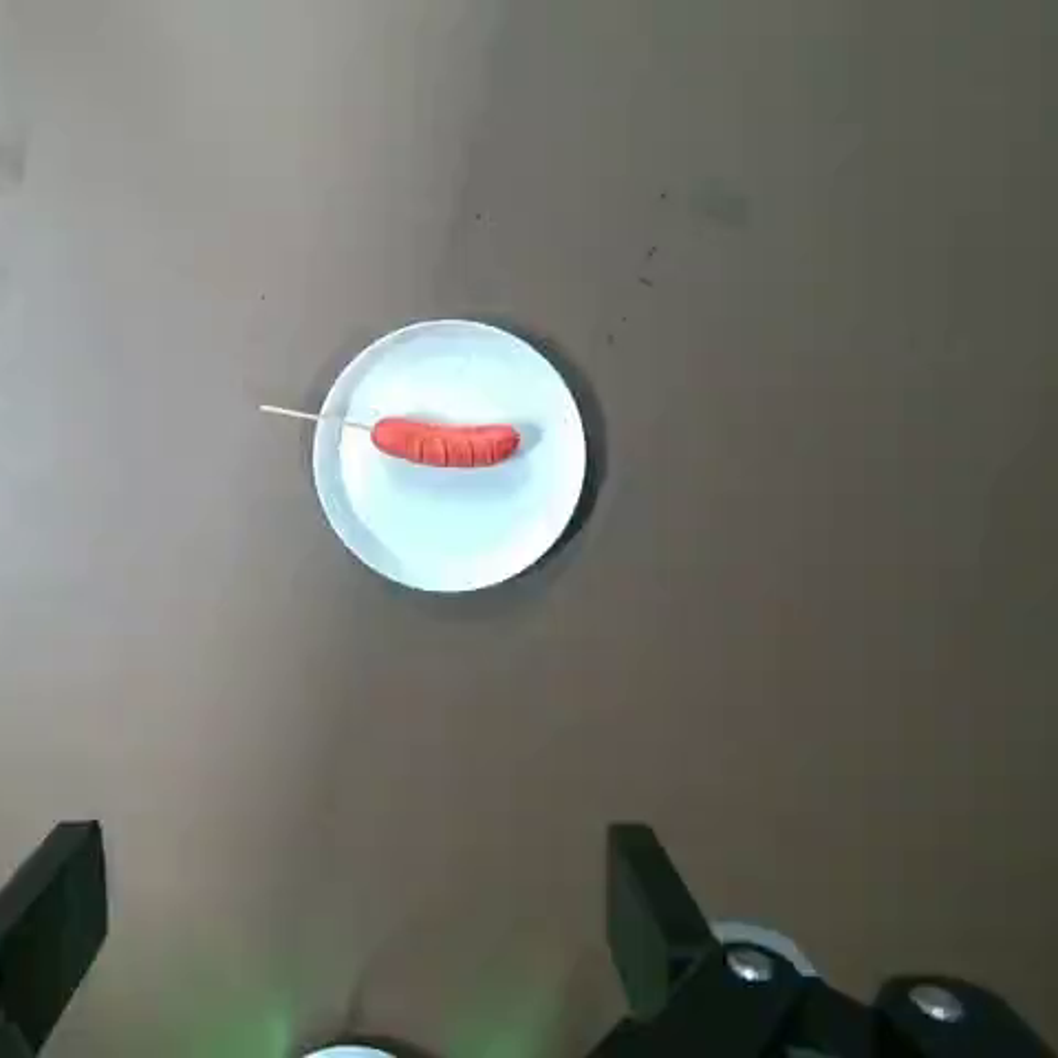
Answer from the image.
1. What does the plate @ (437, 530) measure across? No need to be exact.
185 mm.
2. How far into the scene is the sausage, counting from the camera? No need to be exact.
564 mm.
